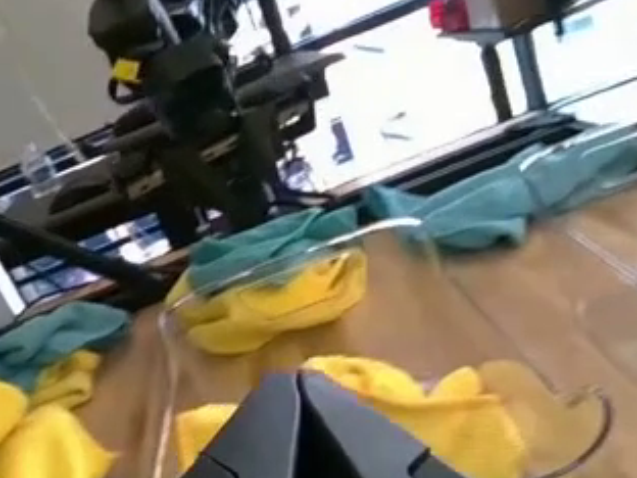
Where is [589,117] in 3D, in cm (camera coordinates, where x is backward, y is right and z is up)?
(-78.8, 29.5, 13.2)

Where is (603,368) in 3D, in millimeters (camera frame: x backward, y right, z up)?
(-408, 165, -77)

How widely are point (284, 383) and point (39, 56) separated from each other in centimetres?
300.7

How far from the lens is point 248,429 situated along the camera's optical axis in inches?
3.14

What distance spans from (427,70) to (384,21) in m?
0.300

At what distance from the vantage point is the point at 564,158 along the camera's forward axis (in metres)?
0.644

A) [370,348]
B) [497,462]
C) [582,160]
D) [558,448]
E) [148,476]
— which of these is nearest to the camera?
[497,462]

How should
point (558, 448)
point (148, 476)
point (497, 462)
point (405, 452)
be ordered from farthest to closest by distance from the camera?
1. point (148, 476)
2. point (558, 448)
3. point (497, 462)
4. point (405, 452)

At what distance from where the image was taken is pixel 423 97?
3.275 m

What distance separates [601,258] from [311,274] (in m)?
0.221

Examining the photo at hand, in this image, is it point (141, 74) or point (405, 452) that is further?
point (141, 74)

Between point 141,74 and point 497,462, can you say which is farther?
point 141,74

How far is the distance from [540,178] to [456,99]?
2.735 meters

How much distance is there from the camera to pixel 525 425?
1.248 ft

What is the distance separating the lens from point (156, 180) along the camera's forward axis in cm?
53.8

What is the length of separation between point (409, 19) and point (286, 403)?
10.680ft

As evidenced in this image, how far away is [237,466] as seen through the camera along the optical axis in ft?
0.229

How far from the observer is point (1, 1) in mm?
2680

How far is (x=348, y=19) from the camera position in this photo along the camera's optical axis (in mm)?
3108

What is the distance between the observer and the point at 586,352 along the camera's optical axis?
1.403 ft

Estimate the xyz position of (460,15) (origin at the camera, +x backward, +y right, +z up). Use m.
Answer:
(-2.935, 0.575, 0.921)

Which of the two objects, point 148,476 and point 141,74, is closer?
point 148,476

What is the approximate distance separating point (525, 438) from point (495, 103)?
2845 mm
